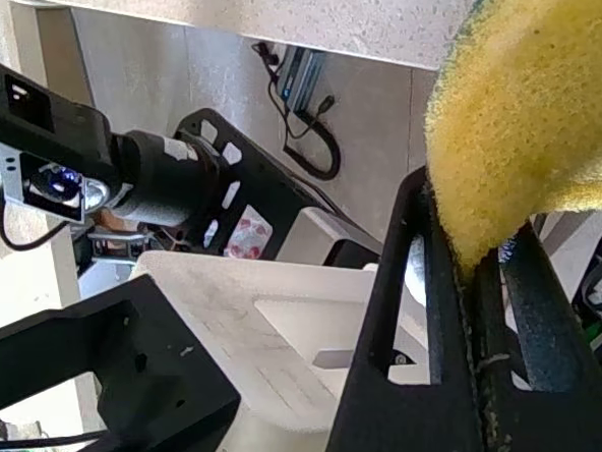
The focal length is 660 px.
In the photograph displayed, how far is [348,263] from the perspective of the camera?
0.548 metres

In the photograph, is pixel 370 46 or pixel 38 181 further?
pixel 38 181

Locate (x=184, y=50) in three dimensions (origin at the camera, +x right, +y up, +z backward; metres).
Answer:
(-0.448, 0.690, -2.643)

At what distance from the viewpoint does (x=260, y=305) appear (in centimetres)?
35.5

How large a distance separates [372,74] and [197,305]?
153.3 cm

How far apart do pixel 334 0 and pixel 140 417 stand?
316mm

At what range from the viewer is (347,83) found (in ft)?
6.136

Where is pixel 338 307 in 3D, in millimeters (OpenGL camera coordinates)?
(23, -49, -399)

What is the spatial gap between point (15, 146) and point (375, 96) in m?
1.374

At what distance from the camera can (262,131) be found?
223.6 cm

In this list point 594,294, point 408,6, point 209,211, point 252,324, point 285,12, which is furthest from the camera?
point 594,294

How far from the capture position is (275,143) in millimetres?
2189

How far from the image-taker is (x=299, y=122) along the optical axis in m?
2.080

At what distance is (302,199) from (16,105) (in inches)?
9.37

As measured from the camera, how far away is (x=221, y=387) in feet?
0.903

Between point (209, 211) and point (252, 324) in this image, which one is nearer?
point (252, 324)

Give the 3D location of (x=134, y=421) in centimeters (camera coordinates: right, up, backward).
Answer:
(-6.7, -8.0, -28.2)

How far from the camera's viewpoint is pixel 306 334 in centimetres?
35.1

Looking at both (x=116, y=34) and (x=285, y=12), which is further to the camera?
(x=116, y=34)

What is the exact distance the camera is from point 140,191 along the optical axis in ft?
2.030

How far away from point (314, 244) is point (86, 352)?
27.2 cm

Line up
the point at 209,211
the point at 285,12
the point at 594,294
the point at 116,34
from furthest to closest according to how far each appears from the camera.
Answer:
the point at 116,34 > the point at 594,294 > the point at 209,211 > the point at 285,12

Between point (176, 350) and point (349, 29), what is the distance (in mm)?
270
